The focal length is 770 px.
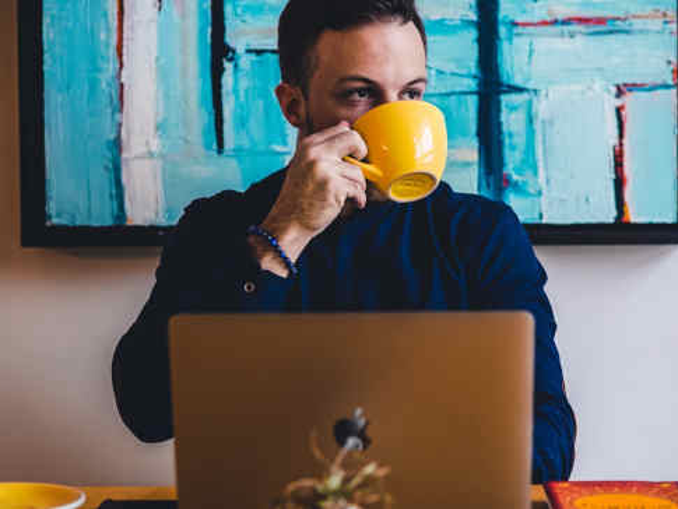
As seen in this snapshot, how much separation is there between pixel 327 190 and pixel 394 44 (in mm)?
288

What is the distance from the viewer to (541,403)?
1066mm

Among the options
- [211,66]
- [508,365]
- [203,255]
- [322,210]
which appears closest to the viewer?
[508,365]

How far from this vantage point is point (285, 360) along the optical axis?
58 centimetres

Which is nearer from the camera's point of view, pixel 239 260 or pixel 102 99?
pixel 239 260

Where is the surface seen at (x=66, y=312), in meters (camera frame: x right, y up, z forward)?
(-0.59, -0.12, 1.67)

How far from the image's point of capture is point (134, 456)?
5.48 ft

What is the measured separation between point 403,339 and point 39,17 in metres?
1.32

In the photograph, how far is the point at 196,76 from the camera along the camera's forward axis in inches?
62.2

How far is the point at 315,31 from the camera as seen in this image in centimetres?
125

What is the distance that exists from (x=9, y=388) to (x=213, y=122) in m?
0.73

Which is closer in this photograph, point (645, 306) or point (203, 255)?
point (203, 255)

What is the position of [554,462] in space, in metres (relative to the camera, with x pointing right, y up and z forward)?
(0.28, -0.27, 0.99)

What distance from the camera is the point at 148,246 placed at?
5.26 ft

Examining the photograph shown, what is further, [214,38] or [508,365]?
[214,38]

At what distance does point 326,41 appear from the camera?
4.01 feet

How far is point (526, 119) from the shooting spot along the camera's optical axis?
1.55 metres

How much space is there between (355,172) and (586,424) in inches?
34.9

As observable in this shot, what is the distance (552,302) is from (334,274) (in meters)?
0.57

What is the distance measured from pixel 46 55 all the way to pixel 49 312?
1.77ft

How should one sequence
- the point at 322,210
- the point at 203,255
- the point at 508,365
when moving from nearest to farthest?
the point at 508,365 → the point at 322,210 → the point at 203,255

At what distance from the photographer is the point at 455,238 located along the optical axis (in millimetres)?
1317

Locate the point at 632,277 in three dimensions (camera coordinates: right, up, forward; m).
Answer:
(0.62, -0.05, 1.60)
